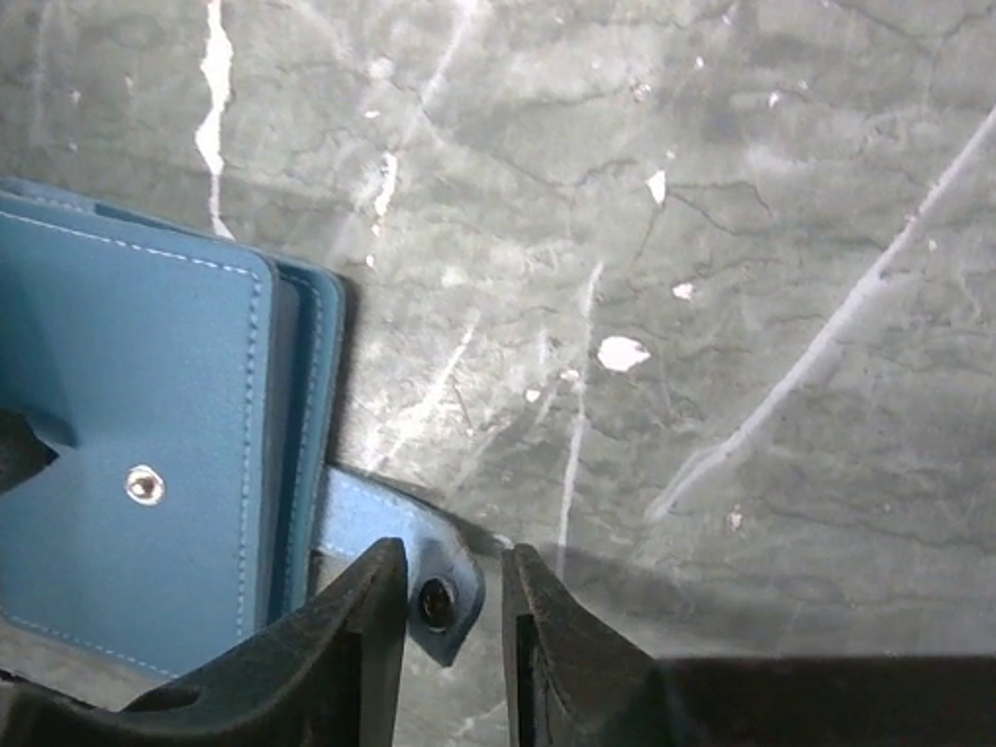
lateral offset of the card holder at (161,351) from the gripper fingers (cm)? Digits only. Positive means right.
-5.7
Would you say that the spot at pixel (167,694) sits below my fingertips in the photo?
yes
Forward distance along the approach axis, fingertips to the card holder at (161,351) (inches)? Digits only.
1.0
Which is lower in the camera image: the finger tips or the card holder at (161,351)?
the finger tips
